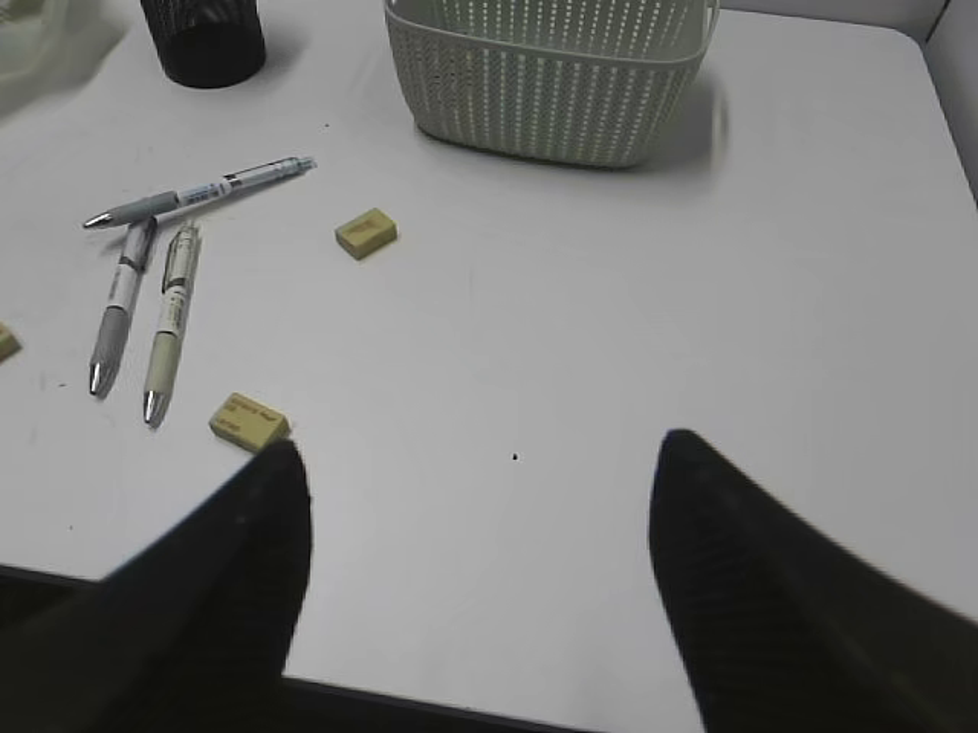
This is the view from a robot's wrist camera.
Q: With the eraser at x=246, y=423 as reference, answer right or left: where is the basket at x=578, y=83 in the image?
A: Right.
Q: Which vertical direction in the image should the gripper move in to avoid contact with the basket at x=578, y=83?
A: Down.
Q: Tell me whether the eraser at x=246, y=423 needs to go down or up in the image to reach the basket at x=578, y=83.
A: Up.
